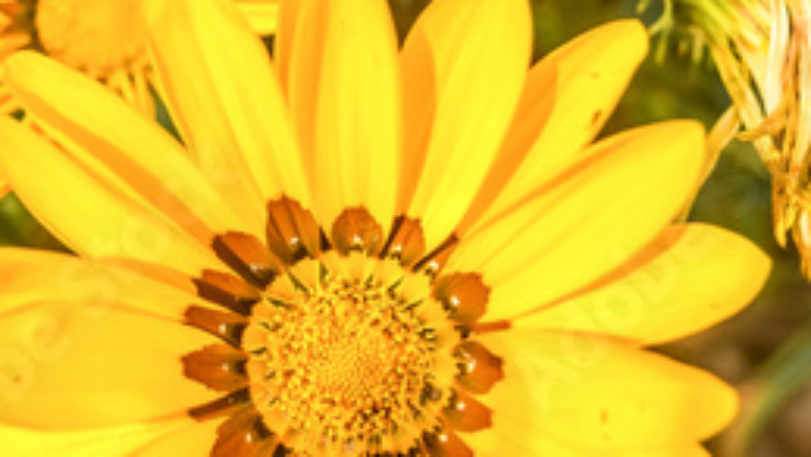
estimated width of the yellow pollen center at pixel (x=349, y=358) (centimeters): 1.9
